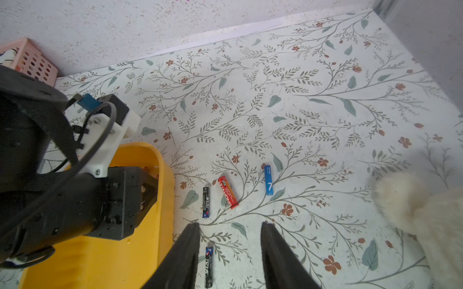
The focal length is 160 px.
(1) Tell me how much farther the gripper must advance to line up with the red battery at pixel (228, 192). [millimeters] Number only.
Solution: 125
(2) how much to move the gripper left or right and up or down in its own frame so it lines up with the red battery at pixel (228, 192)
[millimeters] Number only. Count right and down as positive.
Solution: (-3, 85)
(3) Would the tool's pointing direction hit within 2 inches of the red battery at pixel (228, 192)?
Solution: no
